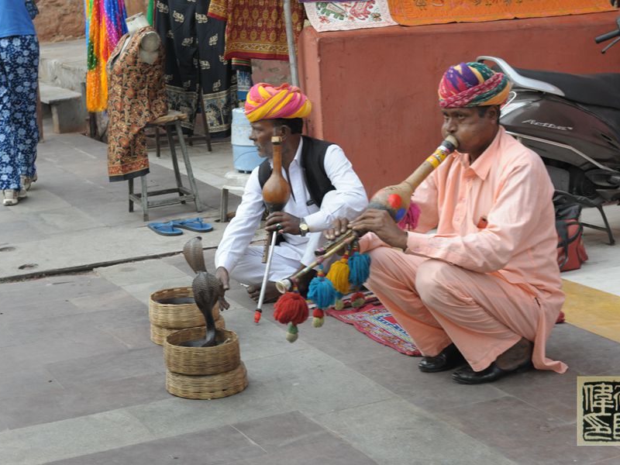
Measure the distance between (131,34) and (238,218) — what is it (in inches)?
101

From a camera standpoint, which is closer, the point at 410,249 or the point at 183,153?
the point at 410,249

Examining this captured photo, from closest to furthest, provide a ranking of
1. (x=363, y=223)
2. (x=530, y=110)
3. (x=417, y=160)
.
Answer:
1. (x=363, y=223)
2. (x=530, y=110)
3. (x=417, y=160)

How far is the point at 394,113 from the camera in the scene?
259 inches

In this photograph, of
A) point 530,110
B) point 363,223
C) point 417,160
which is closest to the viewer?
point 363,223

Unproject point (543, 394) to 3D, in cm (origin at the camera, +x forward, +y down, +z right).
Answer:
(379, 63, 91)

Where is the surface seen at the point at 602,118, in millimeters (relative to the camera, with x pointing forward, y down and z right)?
(5778, -681, 1742)

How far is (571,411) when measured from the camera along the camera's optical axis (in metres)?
3.63

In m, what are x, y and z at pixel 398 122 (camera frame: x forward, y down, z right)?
(6.59, -0.74, 0.60)

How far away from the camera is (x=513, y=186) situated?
12.2 ft

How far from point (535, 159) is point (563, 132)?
2015mm

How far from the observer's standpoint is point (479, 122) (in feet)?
12.5

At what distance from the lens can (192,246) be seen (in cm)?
436

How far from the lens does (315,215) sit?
448 cm

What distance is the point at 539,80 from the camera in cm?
573

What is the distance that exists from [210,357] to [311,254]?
1.09m

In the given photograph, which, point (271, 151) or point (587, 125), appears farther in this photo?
point (587, 125)

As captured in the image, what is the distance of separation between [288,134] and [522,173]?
1.33 meters

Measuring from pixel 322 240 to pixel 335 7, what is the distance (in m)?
2.18

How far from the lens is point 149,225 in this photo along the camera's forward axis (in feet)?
21.9

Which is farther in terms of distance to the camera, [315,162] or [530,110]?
[530,110]

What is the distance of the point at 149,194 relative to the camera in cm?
699

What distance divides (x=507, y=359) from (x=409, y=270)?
53cm
